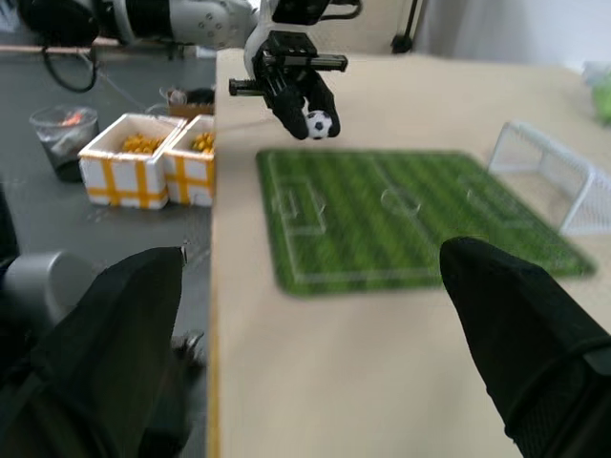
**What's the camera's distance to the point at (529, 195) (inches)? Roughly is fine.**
The depth is 14 inches.

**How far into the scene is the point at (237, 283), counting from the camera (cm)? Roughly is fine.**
Around 23 centimetres.

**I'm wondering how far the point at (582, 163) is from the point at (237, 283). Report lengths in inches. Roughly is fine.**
I'd say 11 inches.

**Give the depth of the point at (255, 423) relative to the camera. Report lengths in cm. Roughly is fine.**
The camera is 16 centimetres from the point at (255, 423).

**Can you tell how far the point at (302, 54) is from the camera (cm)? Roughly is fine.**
It's roughly 33 centimetres from the lens.

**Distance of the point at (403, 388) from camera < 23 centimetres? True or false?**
True

